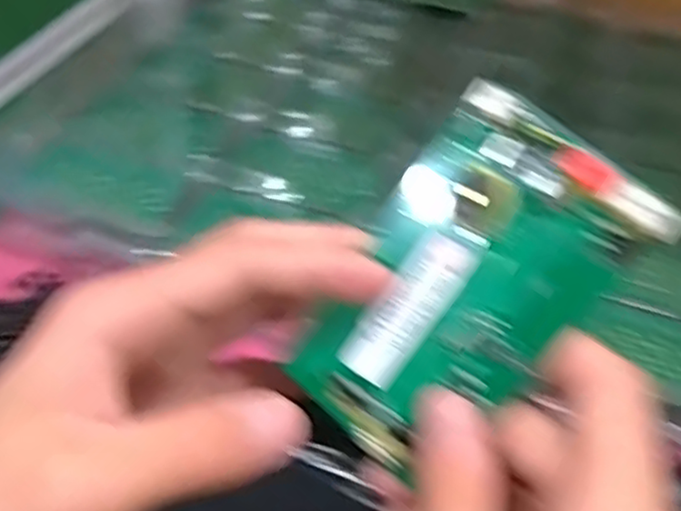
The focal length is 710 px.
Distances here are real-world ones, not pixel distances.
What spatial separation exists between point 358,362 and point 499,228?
0.057m

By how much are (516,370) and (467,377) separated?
0.045ft

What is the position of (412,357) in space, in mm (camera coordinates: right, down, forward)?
(21, 30, 209)

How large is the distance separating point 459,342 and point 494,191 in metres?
0.044

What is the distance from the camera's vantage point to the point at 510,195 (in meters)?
0.196

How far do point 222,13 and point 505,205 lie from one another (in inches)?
20.26

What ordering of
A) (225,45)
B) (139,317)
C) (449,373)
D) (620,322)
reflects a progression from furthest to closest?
1. (225,45)
2. (620,322)
3. (449,373)
4. (139,317)

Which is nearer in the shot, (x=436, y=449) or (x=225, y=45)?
(x=436, y=449)

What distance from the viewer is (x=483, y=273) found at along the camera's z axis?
7.93 inches

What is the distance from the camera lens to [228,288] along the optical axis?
7.60 inches

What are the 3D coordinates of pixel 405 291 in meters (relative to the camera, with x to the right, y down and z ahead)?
(0.019, 0.011, 0.209)

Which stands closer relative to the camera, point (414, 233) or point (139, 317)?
point (139, 317)

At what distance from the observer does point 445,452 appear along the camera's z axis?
195 mm

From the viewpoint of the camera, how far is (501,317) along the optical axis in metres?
0.201

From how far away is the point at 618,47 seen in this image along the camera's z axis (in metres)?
0.594

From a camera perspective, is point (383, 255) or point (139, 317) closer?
point (139, 317)

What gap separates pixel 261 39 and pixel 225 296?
51.0 cm

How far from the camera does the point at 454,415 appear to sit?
0.199 m

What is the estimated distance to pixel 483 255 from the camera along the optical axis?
7.93 inches

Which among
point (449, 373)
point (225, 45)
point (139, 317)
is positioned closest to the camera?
point (139, 317)

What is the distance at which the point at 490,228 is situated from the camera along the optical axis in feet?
0.654

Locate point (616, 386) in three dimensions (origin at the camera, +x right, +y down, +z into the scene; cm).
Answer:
(7.1, 3.4, 18.5)

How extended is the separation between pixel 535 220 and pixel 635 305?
9.91 inches
